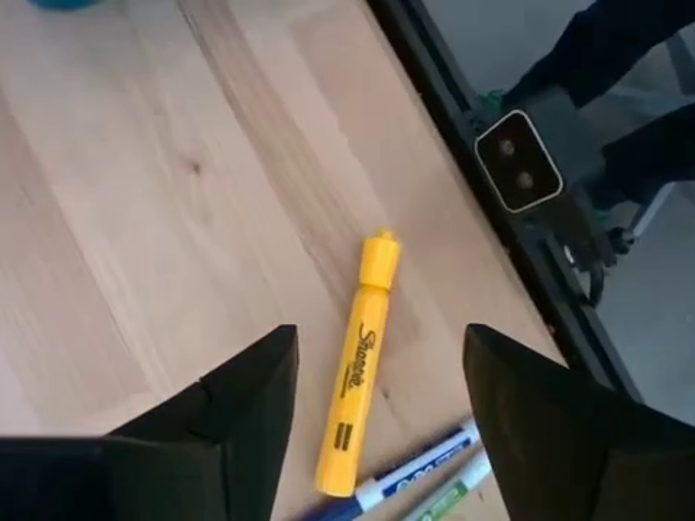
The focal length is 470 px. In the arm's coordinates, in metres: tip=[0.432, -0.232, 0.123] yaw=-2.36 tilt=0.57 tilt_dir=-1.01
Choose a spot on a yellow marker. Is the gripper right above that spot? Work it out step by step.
Yellow marker: pixel (361, 366)
Going straight down, the gripper lands at: (329, 356)
Error right in the image ≈ 0.013 m
Error up in the image ≈ -0.005 m
Image right, in the arm's axes = (cos(yaw), sin(yaw)) = (cos(-2.36), sin(-2.36)) = (-0.710, -0.704)
Image up, in the arm's axes = (-sin(yaw), cos(yaw)) = (0.704, -0.710)
Move = error right × image right + error up × image up = 0.013 × (-0.710, -0.704) + (-0.005) × (0.704, -0.710) = (-0.013, -0.006) m
New position = tip + move = (0.432, -0.232) + (-0.013, -0.006) = (0.419, -0.238) m
Distance to move = √((-0.013)² + (-0.006)²) = 0.014 m
Lined up (within 0.02 m)? 0.014 < 0.02, so yes
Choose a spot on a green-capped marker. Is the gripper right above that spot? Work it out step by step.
Green-capped marker: pixel (446, 497)
Going straight down, the gripper lands at: (329, 356)
Error right in the image ≈ 0.057 m
Error up in the image ≈ -0.066 m
Image right, in the arm's axes = (cos(yaw), sin(yaw)) = (cos(-2.36), sin(-2.36)) = (-0.710, -0.704)
Image up, in the arm's axes = (-sin(yaw), cos(yaw)) = (0.704, -0.710)
Move = error right × image right + error up × image up = 0.057 × (-0.710, -0.704) + (-0.066) × (0.704, -0.710) = (-0.087, 0.007) m
New position = tip + move = (0.432, -0.232) + (-0.087, 0.007) = (0.345, -0.225) m
Distance to move = √((-0.087)² + 0.007²) = 0.087 m
Lined up (within 0.02 m)? 0.087 ≥ 0.02, so no
